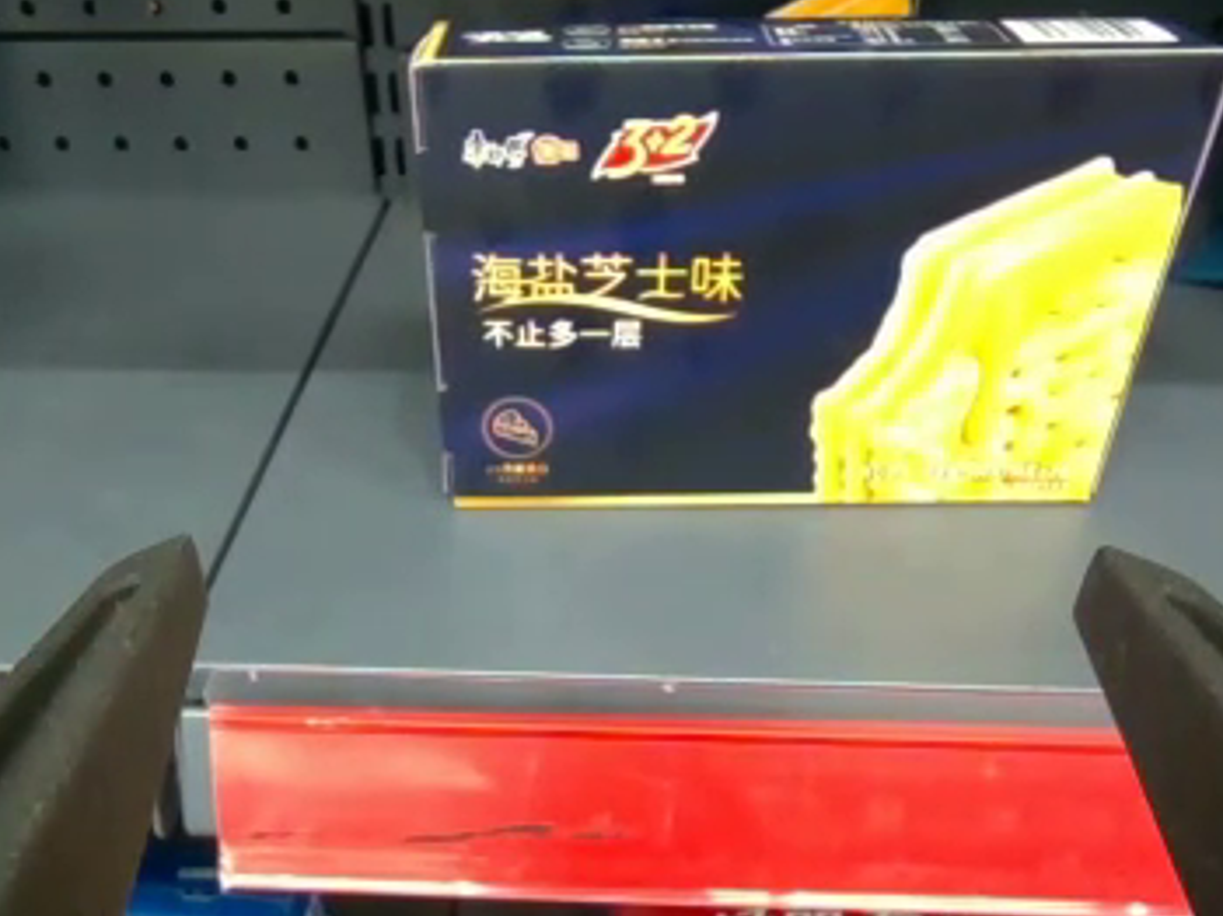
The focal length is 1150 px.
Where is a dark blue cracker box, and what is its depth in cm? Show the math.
Position in the image: (801, 232)
Edges: (432, 265), (1169, 259)
Size in the image = √((1169 − 432)² + (265 − 259)²) = 737 px
True size ≈ 17.0 cm
Depth = focal length × true size ÷ size in the image = 1150 × 17.0 ÷ 737 = 26.5 cm
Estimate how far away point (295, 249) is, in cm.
41.8
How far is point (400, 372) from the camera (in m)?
0.35
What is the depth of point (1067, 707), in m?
0.24
